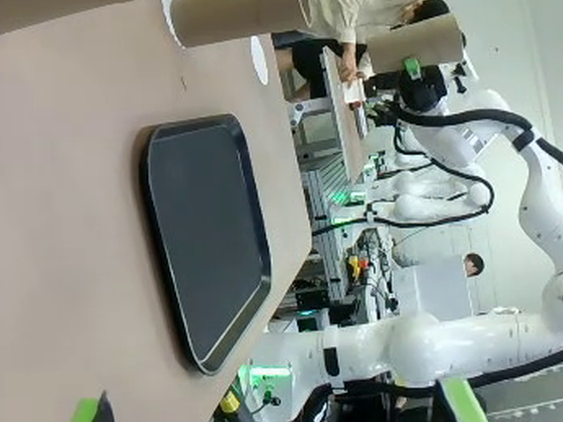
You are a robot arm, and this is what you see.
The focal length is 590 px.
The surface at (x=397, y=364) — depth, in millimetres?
approx. 1026 millimetres
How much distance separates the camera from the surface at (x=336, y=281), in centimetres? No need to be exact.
approx. 363 centimetres
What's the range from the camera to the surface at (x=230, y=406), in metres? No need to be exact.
approx. 0.99 metres
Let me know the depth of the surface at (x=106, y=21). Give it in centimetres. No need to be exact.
approx. 52 centimetres
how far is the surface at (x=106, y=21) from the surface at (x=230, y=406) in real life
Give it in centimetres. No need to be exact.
approx. 71 centimetres
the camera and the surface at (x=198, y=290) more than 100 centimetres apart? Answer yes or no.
no
